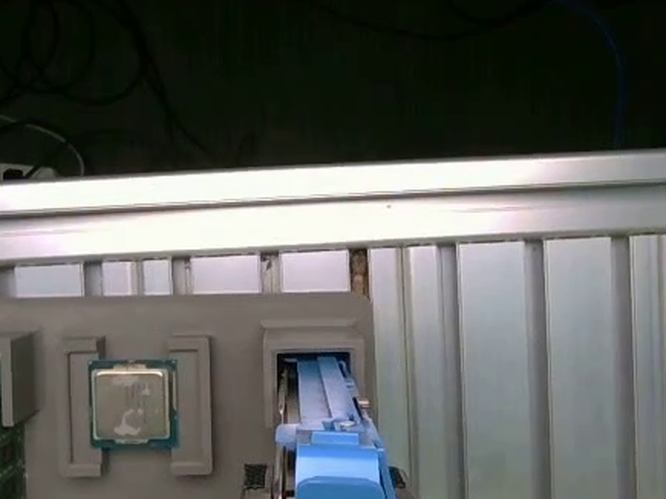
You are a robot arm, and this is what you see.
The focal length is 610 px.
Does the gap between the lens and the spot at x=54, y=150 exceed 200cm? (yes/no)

No

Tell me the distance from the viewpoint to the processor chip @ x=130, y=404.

About 24.7cm

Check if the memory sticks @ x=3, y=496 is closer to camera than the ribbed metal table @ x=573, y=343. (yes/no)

Yes

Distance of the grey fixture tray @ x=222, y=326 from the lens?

About 26.2cm

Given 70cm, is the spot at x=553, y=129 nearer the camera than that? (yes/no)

No

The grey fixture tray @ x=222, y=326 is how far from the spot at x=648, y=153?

About 20.7cm

